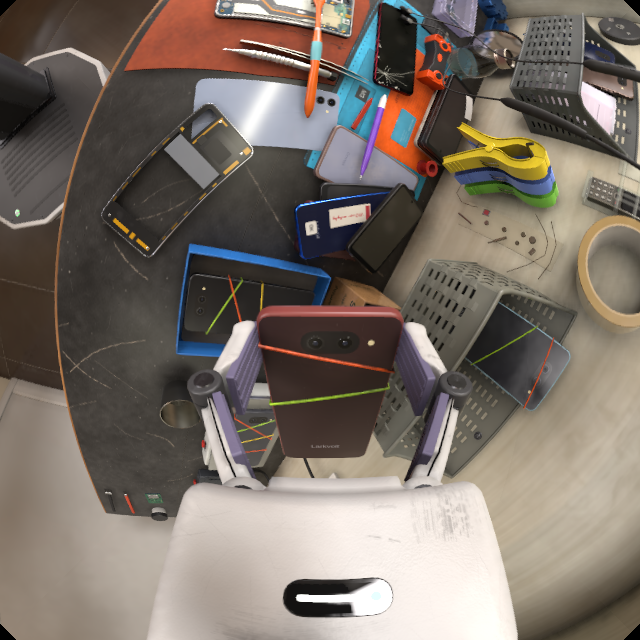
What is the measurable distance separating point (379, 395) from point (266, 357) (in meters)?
0.075

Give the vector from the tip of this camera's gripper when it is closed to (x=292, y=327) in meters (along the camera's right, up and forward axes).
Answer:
(-0.018, 0.012, -0.007)

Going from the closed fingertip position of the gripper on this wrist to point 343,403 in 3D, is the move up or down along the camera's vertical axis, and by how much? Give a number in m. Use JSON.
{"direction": "down", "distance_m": 0.038}

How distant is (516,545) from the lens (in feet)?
0.518

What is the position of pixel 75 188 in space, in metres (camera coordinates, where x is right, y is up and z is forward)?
(-0.253, 0.136, 0.167)

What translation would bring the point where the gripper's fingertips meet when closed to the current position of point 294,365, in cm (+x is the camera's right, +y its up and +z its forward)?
(-1.9, -1.0, 0.8)

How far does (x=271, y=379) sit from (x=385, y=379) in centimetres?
6.7

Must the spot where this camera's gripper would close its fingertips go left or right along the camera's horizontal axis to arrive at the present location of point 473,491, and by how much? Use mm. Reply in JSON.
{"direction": "right", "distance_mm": 30}

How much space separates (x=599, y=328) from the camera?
156mm

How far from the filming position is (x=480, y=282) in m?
0.196

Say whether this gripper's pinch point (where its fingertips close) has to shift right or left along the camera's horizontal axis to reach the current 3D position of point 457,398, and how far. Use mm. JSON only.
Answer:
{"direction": "right", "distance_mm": 47}

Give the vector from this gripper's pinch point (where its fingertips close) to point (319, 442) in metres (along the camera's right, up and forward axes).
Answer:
(-0.005, -0.083, 0.063)

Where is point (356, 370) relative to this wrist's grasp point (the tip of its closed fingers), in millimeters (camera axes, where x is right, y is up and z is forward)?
(15, -13, 11)

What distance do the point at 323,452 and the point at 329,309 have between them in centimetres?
14.6

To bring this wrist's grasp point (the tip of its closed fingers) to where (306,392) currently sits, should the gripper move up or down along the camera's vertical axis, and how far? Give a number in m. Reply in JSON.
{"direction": "down", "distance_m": 0.029}

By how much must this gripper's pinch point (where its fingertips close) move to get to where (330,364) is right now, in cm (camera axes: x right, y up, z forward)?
(0.1, -0.9, 0.8)

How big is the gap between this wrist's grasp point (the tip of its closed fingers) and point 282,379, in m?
0.037

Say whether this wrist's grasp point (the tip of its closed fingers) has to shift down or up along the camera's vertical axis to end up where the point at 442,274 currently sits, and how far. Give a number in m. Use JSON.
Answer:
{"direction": "up", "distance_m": 0.058}

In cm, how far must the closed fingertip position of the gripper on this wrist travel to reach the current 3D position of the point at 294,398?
4.8

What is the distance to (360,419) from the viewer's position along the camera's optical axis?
6.98 inches
